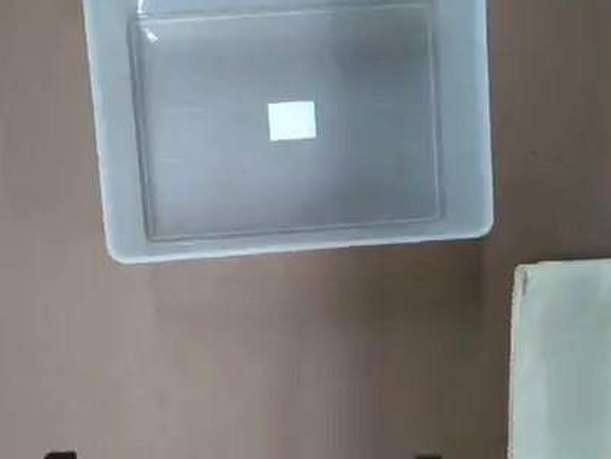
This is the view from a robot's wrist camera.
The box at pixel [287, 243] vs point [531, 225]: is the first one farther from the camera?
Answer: No
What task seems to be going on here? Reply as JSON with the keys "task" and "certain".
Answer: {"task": "possibly placing the pale item at the right into the plastic container", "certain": false}
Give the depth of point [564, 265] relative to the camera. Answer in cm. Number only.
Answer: 59.2
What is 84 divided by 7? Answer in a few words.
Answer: It is 12.
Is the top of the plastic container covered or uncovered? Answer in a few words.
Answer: Uncovered, with no lid on.
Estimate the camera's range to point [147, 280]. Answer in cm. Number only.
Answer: 57.0
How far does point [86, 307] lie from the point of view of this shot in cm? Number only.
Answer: 56.6
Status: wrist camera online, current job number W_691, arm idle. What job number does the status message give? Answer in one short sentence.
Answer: The current job number is W_691.
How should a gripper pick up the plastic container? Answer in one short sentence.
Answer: Grip it gently by one of its side walls and keep it level while lifting.
